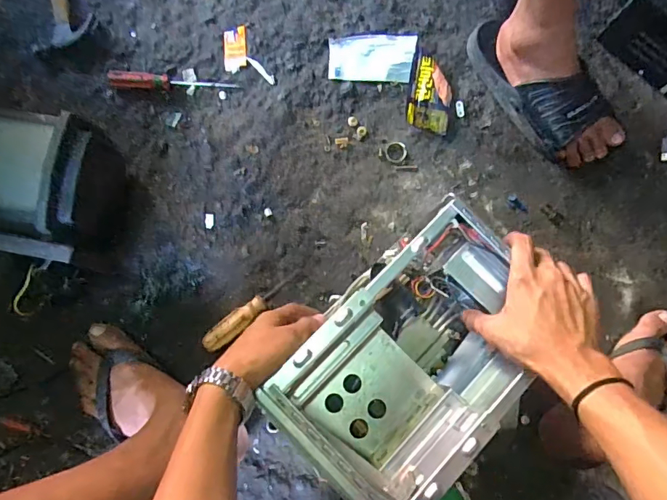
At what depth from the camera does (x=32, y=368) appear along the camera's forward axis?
1.998ft

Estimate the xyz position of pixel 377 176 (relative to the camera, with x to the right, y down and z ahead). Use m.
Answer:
(0.064, -0.106, 0.675)

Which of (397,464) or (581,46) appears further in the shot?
(581,46)

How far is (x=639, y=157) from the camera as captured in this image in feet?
2.273

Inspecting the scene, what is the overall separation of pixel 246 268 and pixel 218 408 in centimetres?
29.5

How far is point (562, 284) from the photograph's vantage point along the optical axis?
43.5cm

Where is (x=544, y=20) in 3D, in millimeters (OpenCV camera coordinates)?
(254, -275, 559)

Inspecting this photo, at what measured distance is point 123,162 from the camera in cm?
66.3

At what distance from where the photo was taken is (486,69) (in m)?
0.699

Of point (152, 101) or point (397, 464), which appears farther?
point (152, 101)

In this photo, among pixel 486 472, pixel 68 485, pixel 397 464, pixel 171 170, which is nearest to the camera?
pixel 68 485

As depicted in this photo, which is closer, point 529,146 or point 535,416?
point 535,416

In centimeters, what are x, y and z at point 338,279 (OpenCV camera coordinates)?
(0.6, 4.0, 63.8)

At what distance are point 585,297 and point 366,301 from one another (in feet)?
0.667

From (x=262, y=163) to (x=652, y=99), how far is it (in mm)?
591

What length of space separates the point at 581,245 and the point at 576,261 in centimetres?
2.5

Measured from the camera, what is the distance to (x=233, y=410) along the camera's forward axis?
1.249ft

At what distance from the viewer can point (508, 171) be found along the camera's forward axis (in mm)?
678

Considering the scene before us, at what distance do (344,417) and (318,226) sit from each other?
0.262 meters

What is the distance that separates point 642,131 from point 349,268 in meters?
0.488

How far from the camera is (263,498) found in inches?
23.28

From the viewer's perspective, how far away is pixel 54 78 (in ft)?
2.263

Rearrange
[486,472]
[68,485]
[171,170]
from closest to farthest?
[68,485] < [486,472] < [171,170]
